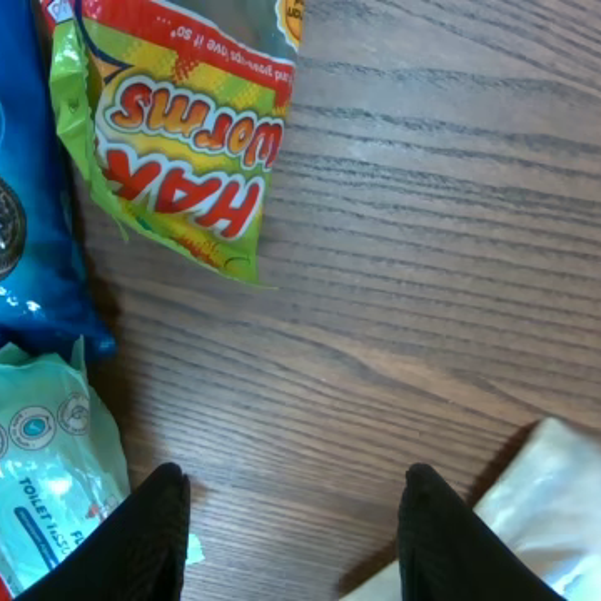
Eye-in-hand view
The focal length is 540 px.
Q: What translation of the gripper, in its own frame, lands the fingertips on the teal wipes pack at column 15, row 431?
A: Left by 8.8 cm / down by 4.3 cm / forward by 6.8 cm
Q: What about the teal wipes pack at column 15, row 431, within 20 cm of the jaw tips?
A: Yes
